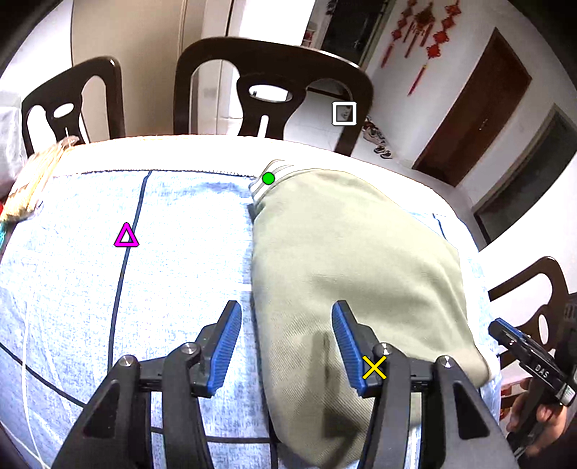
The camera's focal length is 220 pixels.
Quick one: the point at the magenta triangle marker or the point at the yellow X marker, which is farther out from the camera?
point at the magenta triangle marker
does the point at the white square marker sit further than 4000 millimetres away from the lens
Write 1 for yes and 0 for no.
0
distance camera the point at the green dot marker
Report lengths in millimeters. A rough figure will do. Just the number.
231
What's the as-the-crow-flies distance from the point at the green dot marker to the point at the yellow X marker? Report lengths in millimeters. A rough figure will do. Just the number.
208
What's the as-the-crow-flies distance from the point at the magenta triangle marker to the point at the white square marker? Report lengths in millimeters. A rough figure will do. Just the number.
2844
